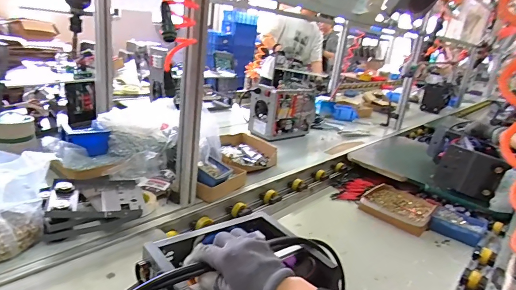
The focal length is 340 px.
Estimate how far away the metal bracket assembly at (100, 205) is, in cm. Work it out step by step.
Endpoints: (43, 210), (145, 205)
Actual size ≈ 23.0 cm
Size in the image = √((145 − 43)² + (210 − 205)²) = 102 px
Depth = focal length × actual size / size in the image = 340 × 23.0 / 102 = 76.7 cm
